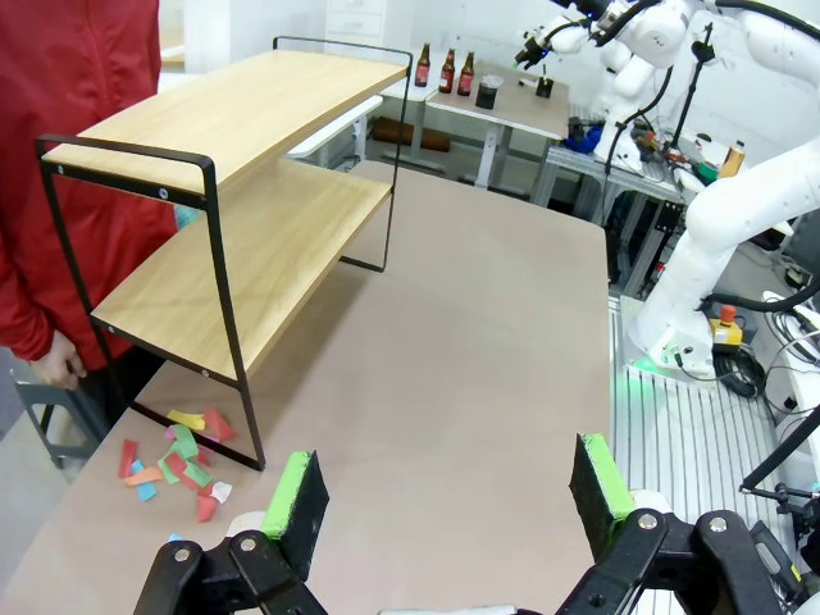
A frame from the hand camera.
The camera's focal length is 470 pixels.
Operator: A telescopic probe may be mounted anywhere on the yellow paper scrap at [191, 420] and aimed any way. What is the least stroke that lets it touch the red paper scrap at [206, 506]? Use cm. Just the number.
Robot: 9.2
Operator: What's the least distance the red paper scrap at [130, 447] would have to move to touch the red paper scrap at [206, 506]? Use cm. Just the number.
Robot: 9.4
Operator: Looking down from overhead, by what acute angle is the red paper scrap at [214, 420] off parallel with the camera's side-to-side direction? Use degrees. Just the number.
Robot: 41
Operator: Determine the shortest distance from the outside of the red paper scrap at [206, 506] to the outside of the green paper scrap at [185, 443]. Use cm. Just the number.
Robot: 5.4
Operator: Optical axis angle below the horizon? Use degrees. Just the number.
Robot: 42
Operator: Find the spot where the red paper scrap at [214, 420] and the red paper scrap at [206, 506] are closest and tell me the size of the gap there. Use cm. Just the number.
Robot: 7.8
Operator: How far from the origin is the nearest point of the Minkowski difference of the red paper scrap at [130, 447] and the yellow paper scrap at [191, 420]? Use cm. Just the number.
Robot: 5.6
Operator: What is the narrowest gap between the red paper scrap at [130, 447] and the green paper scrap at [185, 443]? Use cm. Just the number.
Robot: 4.9
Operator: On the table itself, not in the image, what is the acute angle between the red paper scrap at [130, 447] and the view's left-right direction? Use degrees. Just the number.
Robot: 88
